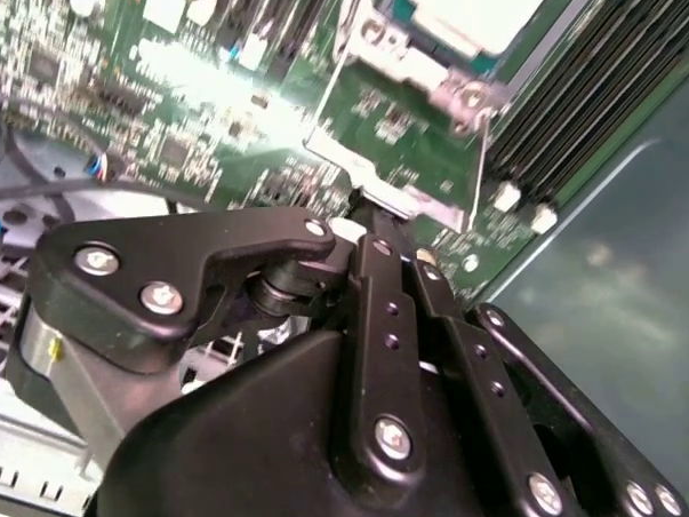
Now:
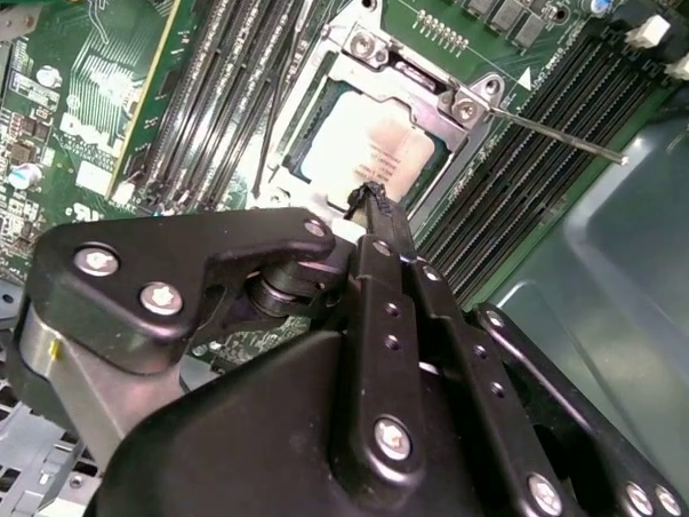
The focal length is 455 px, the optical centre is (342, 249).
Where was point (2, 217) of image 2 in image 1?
[59, 61]
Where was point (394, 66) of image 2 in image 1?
out of view
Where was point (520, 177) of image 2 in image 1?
[661, 7]
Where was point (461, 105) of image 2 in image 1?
out of view
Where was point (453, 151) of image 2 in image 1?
out of view
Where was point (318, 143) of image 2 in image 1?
out of view
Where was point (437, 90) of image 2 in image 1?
out of view
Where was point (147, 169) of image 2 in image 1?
out of view
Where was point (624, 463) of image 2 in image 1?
on the gripper
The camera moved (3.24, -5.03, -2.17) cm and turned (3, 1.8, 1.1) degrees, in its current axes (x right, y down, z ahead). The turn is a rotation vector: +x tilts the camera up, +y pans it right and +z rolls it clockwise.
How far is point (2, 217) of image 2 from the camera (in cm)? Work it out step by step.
Match in image 1: (59, 61)
Lens distortion: small
With the camera's turn undone = (59, 61) rotated by (-3, -1.8, -1.1) degrees = (41, 90)
Parallax in y = 90 − 217 = -127 px
Pixels from centre = 90 − 249 = -159 px
Depth = (focal length × move down − pixels from centre × move ahead) ÷ parallax = (455 × (-5.03) − (-159) × (-2.17)) ÷ (-127) = (-2288.65 − 345.03) ÷ (-127) = -2633.68 ÷ (-127) = 20.7 cm
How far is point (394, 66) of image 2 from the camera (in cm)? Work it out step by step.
Match in image 1: out of view, so can't triangulate
Depth ≈ 16.8 cm
